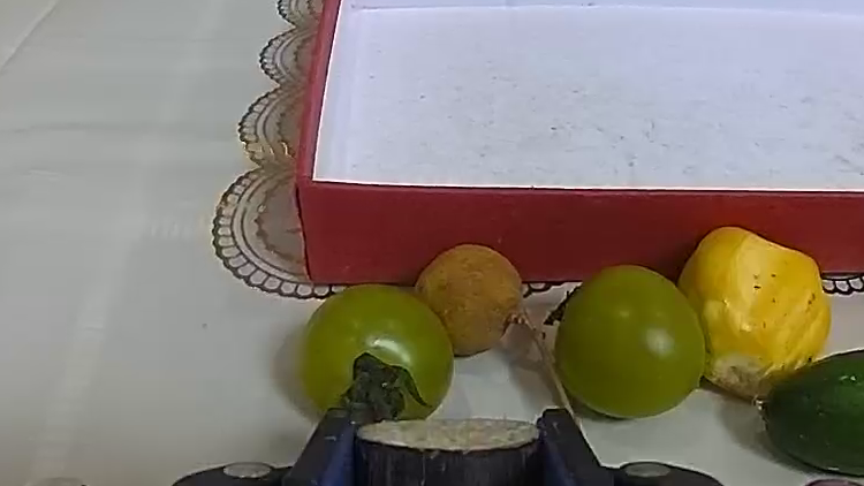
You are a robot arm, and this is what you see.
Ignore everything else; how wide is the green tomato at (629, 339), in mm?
Approx. 34 mm.

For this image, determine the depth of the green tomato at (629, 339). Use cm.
Approx. 18.7 cm.

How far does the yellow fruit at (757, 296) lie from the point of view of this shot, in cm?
Approx. 20.1 cm.

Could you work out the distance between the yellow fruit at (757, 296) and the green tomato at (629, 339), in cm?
Approx. 3.9 cm.

